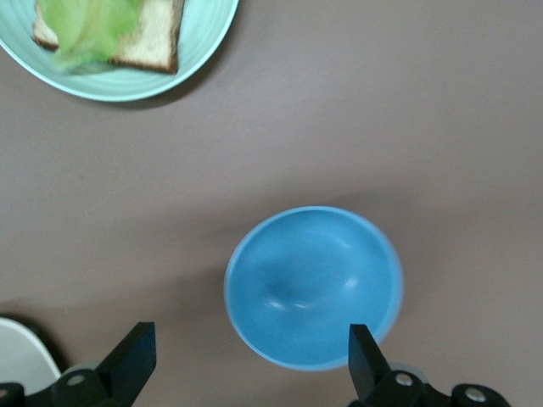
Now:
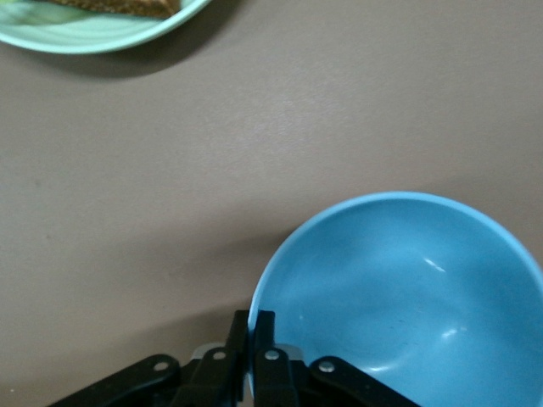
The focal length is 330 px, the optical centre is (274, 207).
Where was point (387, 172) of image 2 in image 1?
[313, 178]
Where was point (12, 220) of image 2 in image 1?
[63, 201]
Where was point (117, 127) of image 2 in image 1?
[135, 142]
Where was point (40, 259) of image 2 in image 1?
[82, 227]
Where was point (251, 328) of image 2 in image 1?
on the gripper
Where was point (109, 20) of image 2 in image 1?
[130, 72]
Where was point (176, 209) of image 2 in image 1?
[174, 198]
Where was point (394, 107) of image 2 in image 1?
[319, 135]
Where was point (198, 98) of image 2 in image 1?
[189, 125]
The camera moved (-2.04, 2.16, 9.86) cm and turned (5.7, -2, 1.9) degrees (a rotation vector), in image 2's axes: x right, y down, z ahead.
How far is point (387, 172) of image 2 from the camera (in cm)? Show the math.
Match in image 1: (313, 178)
Lens distortion: small
Without the rotation = (313, 178) rotated by (-5.7, 2, -1.9) degrees = (324, 209)
Parallax in x = 324 - 387 = -63 px
Pixels from centre = 324 - 274 = 50 px
Depth = (focal length * move right - pixels from centre * move ahead) / parallax = (330 * (-2.04) - 50 * 9.86) / (-63) = (-673.2 - 493) / (-63) = -1166.2 / (-63) = 18.5 cm
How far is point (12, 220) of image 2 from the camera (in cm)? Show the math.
Match in image 1: (63, 201)
Lens distortion: small
Without the rotation = (63, 201) rotated by (-5.7, 2, -1.9) degrees = (79, 240)
Parallax in x = 79 - 12 = 67 px
Pixels from centre = 79 - 274 = -195 px
Depth = (focal length * move right - pixels from centre * move ahead) / parallax = (330 * (-2.04) - (-195) * 9.86) / 67 = (-673.2 - (-1922.7)) / 67 = 1249.5 / 67 = 18.6 cm
